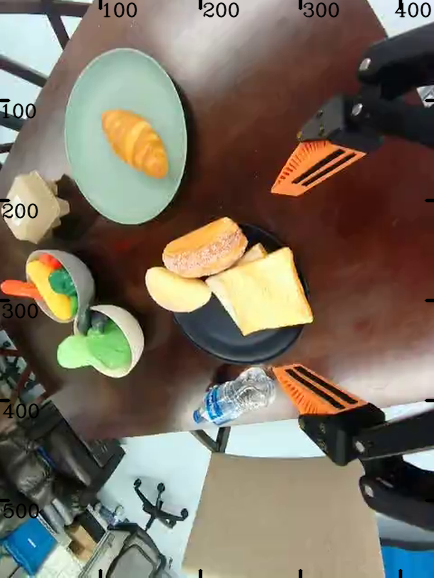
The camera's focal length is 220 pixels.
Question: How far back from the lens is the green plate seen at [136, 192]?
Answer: 38.5cm

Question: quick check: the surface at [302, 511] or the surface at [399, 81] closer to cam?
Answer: the surface at [399, 81]

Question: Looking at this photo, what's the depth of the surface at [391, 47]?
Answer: 8.3cm

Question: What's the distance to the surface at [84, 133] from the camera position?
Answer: 38.5cm

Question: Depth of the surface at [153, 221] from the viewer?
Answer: 39.5cm

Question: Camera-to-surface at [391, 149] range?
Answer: 24.7cm

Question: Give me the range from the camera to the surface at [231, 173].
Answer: 32.1cm

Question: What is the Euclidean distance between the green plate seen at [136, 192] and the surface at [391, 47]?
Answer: 38.4cm

